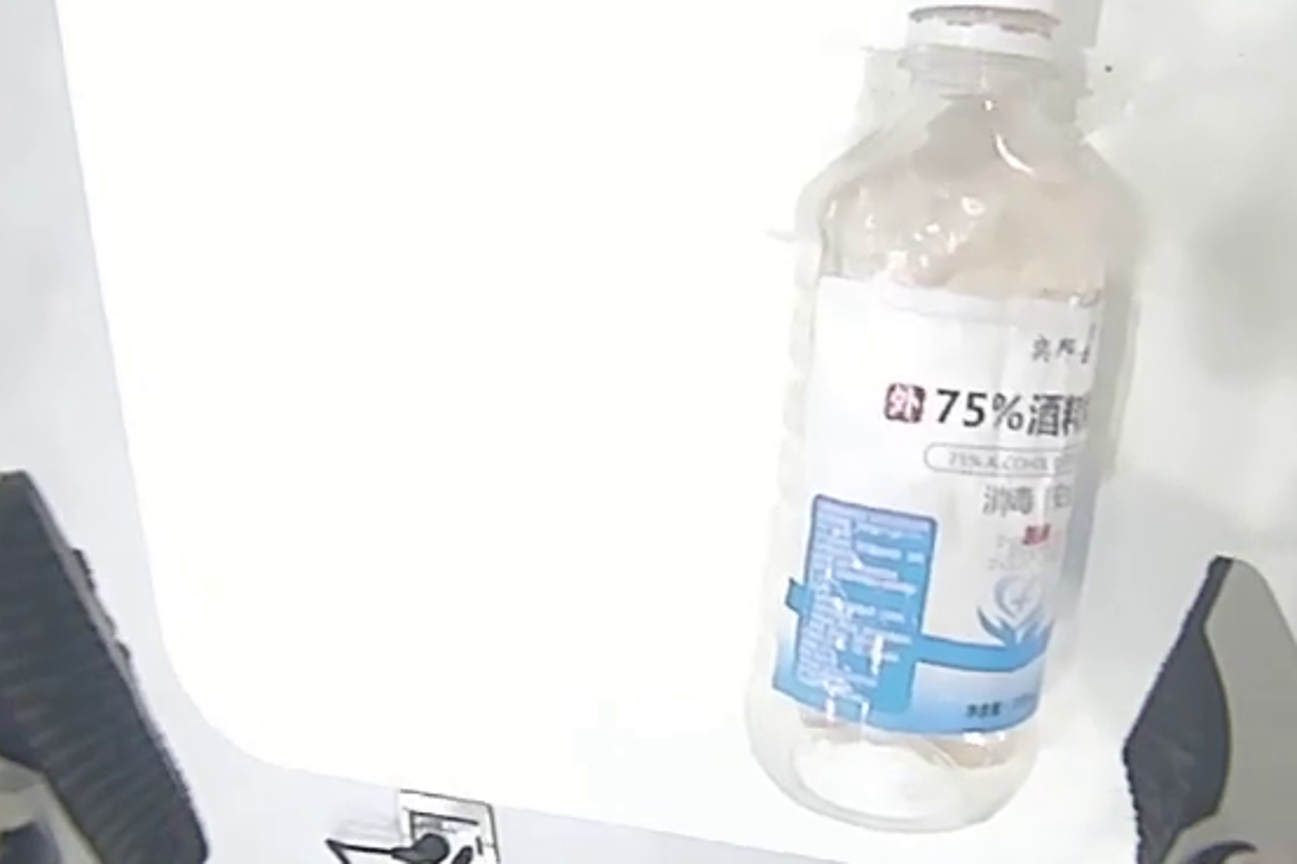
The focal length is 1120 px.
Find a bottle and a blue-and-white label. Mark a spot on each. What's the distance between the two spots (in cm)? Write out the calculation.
Bottle: pixel (958, 249), depth ~ 20.8 cm
Blue-and-white label: pixel (946, 413), depth ~ 21.4 cm
Gap in the image plane ~ 3.0 cm
Depth gap = 21.4 - 20.8 = 0.6 cm
Distance = sqrt(gap in the image plane**2 + depth gap**2) = sqrt(3.0**2 + 0.6**2) = 3.1 cm
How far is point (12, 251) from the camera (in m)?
1.211
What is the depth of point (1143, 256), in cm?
24.7
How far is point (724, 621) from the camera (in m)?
0.311
